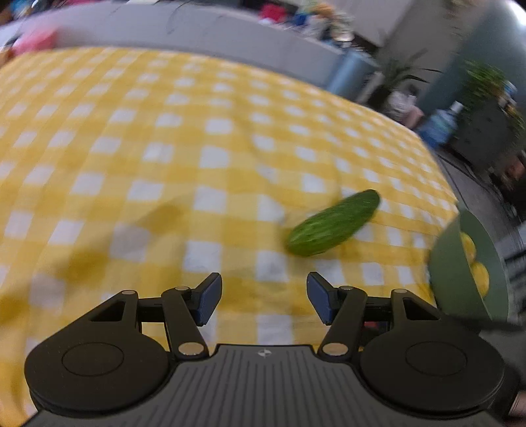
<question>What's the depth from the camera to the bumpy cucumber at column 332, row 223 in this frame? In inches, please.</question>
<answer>about 8.9 inches</answer>
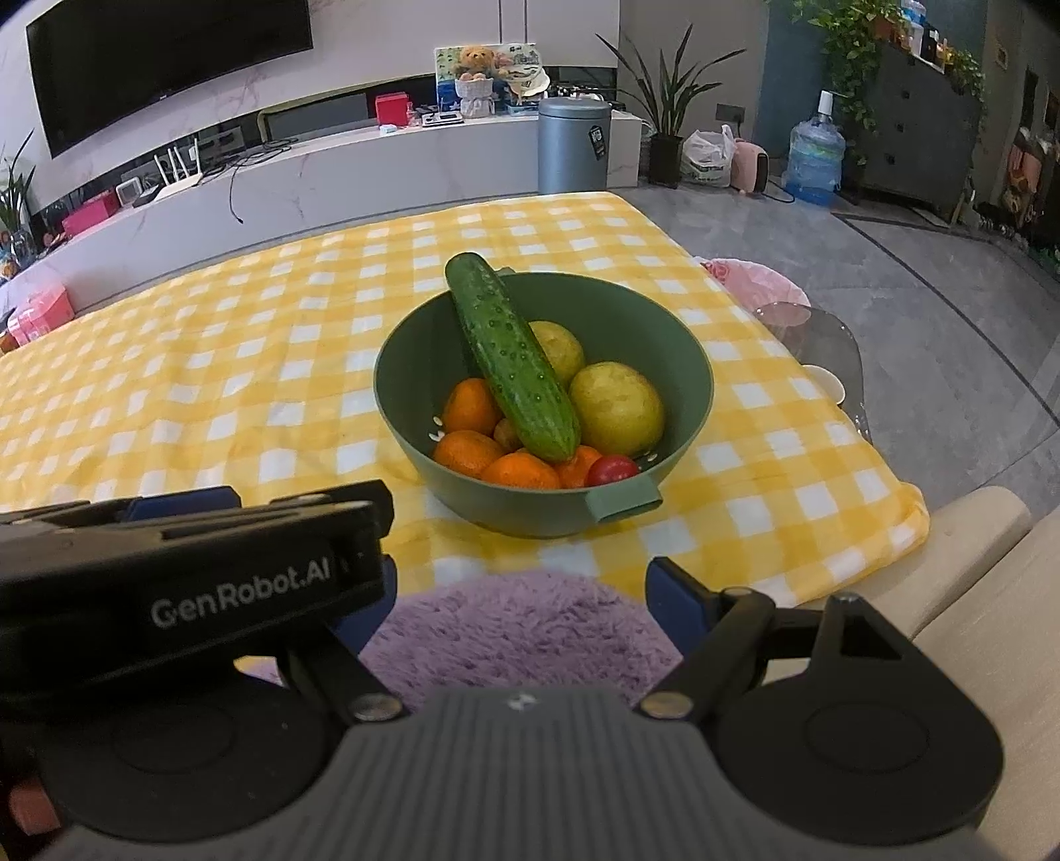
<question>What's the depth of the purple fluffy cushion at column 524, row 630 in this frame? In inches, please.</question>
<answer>about 6.5 inches</answer>
